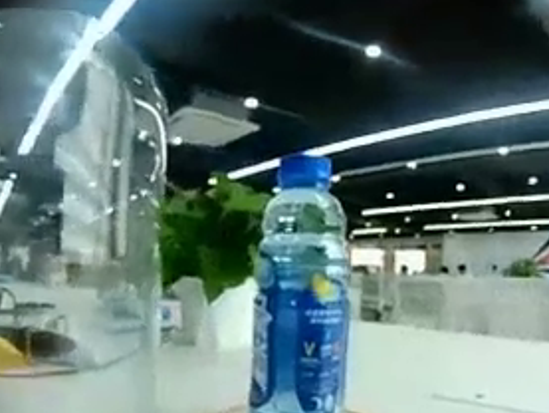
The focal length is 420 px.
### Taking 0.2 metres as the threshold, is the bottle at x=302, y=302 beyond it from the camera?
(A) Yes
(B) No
A

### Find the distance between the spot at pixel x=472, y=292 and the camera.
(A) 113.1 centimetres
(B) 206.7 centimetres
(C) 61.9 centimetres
A

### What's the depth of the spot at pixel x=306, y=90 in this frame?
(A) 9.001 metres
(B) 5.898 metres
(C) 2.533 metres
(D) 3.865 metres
D

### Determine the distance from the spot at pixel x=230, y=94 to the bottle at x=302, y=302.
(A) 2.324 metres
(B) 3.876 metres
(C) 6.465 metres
B

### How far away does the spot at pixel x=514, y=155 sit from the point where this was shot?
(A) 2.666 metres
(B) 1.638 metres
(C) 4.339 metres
C

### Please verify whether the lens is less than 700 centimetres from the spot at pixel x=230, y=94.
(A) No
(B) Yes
B

